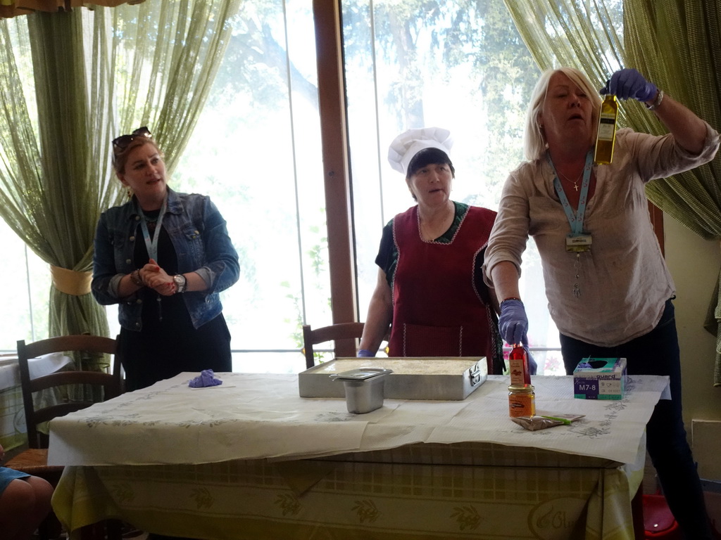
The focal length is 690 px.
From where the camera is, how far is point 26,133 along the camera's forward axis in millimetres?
3258

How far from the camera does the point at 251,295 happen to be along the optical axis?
10.6ft

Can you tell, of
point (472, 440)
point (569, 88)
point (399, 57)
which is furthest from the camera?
point (399, 57)

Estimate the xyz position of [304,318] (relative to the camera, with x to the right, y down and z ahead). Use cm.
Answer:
(-26, 22, 319)

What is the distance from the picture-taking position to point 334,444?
53.2 inches

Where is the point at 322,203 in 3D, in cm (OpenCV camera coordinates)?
(-17, -30, 312)

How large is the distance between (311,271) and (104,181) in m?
1.04

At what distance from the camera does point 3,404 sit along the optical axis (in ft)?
9.29

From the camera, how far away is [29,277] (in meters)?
3.47

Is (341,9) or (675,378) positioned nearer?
(675,378)

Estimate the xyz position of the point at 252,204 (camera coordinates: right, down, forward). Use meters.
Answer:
(-0.50, -0.30, 3.20)

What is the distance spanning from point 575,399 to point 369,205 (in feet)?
5.62

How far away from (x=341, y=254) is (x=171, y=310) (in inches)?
35.6

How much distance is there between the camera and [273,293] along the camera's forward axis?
3217 millimetres

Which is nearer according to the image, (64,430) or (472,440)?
(472,440)

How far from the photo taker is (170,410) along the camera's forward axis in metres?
1.62

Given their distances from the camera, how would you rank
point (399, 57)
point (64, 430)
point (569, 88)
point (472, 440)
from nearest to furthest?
point (472, 440) → point (64, 430) → point (569, 88) → point (399, 57)

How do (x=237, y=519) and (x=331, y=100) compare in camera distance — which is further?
(x=331, y=100)

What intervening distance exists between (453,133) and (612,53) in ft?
2.20

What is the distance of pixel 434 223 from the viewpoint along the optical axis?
7.32 feet

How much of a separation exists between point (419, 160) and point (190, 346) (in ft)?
3.27

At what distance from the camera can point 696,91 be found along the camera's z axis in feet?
7.97

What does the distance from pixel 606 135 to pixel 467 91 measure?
1.29 m
